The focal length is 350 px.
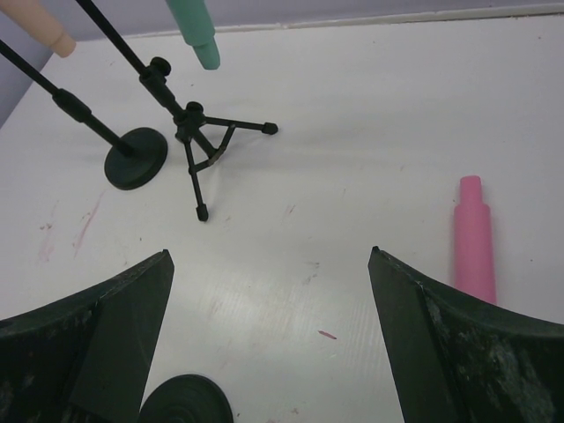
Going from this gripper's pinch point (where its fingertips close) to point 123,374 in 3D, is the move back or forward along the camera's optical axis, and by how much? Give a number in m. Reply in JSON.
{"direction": "back", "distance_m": 0.046}

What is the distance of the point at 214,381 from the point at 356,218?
0.234 meters

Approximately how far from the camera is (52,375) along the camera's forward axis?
0.236 ft

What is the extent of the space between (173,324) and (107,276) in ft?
0.439

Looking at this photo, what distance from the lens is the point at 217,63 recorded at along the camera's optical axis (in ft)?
1.184

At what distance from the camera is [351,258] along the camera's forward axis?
0.376m

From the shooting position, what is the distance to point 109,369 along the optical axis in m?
0.095

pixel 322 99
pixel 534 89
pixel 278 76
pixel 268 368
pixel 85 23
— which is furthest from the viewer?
pixel 85 23

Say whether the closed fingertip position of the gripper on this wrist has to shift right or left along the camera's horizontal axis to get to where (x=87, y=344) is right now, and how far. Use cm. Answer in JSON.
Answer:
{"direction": "left", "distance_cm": 4.3}

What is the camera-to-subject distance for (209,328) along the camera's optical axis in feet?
1.290

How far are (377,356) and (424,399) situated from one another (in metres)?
0.255

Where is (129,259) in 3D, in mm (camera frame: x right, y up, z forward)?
(-211, -63, 471)

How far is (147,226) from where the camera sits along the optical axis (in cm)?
48.6

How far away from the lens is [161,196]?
50.1 cm

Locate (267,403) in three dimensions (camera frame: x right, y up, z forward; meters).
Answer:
(-0.017, -0.188, 0.341)

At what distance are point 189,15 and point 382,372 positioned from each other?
37.2 centimetres

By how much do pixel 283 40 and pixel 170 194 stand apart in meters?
0.309

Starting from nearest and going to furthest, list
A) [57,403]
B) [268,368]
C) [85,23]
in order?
[57,403] < [268,368] < [85,23]

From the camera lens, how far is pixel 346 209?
402 mm

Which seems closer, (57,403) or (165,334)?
(57,403)

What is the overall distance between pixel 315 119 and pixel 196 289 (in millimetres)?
272

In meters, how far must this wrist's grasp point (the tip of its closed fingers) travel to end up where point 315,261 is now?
0.244

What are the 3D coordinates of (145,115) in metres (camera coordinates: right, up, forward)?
(-0.238, 0.168, 0.592)

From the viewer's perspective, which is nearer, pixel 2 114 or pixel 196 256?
pixel 196 256

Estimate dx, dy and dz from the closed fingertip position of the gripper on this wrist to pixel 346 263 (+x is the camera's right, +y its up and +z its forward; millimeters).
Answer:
(74, -35, 226)

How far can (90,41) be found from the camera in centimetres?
76.7
